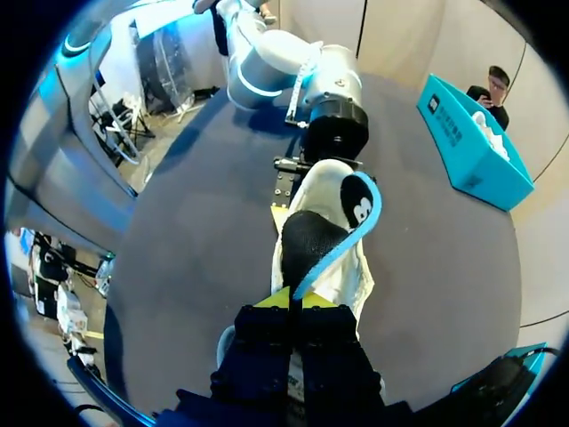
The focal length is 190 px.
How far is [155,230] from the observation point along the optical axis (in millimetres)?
248

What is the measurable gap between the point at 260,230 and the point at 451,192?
1.277 ft

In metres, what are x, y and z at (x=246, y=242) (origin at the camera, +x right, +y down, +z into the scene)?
(-0.068, 0.032, 0.246)

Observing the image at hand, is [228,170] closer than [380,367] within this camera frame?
No

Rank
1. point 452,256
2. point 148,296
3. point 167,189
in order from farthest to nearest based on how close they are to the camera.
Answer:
point 167,189
point 452,256
point 148,296

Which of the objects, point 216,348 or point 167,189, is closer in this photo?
point 216,348

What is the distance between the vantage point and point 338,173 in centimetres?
14.6

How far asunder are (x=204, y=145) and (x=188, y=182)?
9.6 centimetres

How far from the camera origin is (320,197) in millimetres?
163

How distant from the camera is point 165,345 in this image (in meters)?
0.172

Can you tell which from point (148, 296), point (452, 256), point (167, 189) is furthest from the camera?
point (167, 189)

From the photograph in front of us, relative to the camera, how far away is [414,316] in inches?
7.91

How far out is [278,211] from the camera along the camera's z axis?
0.209 meters

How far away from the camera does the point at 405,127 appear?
0.382 metres

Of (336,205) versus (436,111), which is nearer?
(336,205)

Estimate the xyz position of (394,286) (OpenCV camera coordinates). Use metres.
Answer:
(0.135, 0.094, 0.221)

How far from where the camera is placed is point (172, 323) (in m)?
0.189

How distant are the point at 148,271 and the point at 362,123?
35.6 cm

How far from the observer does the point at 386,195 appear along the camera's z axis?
286mm

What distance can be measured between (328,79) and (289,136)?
142 mm

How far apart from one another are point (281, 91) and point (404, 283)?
1.255 ft

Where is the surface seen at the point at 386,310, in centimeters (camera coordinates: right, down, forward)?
(11.9, 12.1, 20.8)
